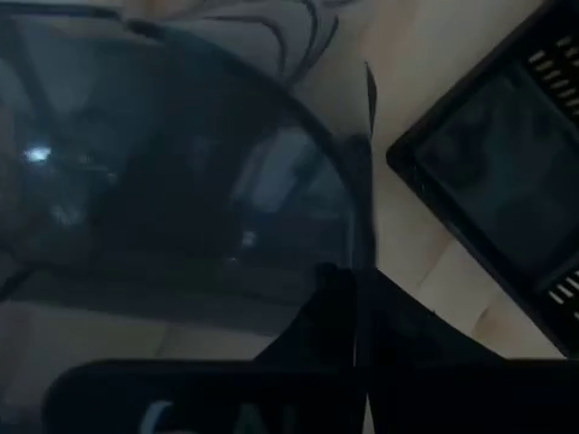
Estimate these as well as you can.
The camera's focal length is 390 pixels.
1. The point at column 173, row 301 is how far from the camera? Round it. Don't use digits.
twenty-seven centimetres
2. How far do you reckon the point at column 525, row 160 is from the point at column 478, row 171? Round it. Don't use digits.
three centimetres
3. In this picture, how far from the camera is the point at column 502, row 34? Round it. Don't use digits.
twenty-three centimetres
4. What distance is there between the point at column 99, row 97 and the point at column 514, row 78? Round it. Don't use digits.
twenty-six centimetres
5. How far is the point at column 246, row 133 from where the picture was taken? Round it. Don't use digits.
twenty-five centimetres
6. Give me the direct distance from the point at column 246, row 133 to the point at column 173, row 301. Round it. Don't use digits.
thirteen centimetres
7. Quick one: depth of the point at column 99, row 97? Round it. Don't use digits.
twenty-six centimetres
